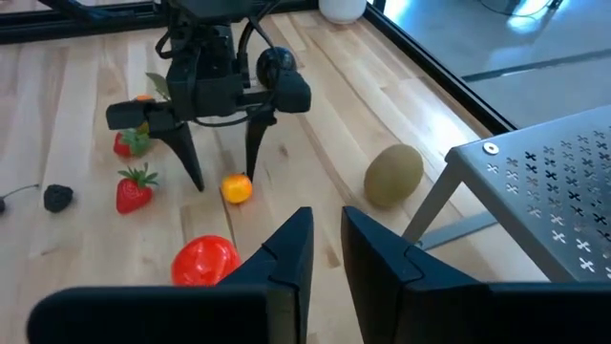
Q: Fill the blank with left or right so the sentence is correct for the camera view: 'The gripper is not to the ___ of the leaf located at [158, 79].'
A: left
Q: Viewing this photo on a small screen that starts at the top and scrolls down, which of the leaf or the brown kiwi comes into view first?
A: the leaf
Q: To decrease the gap between the brown kiwi and the leaf by moving only the brown kiwi, do I sweep it left or right in the image?
A: left
Q: For an arm entering from the left edge of the camera's view, which of the brown kiwi or the red strawberry located at [135, 194] is first in line?
A: the red strawberry
Q: If you swept your eyes up from the bottom edge of the picture, which of the red strawberry located at [135, 194] or the leaf would you come to first?
A: the red strawberry
Q: For a grab at the centre of this view, which way should the robot correct to get the red strawberry located at [135, 194], left or right?
A: left
